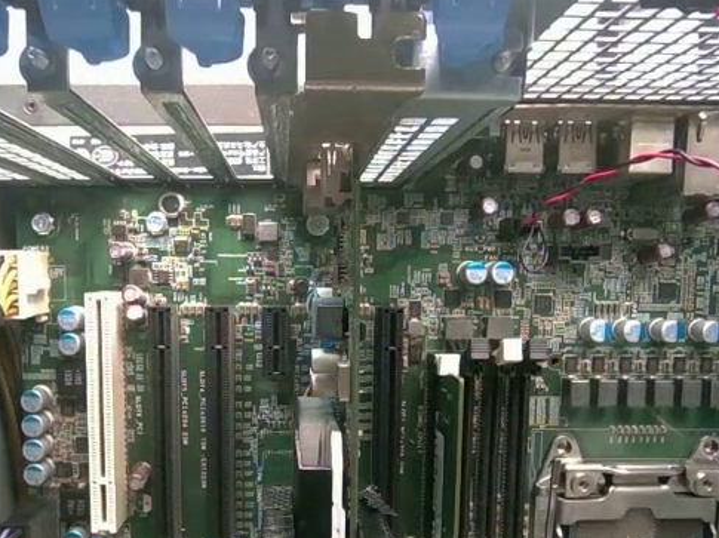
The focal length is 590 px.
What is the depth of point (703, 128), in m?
0.18
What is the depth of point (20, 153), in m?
0.16
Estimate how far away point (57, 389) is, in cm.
21.6
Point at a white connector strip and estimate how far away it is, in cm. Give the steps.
Location: (103, 304)
Edge pixels: (103, 292), (108, 532)
Size in the image = sqrt((108 - 103)^2 + (532 - 292)^2) = 240 px
True size: about 8.6 cm
Distance = focal length * true size / size in the image = 590 * 8.6 / 240 = 21.1 cm
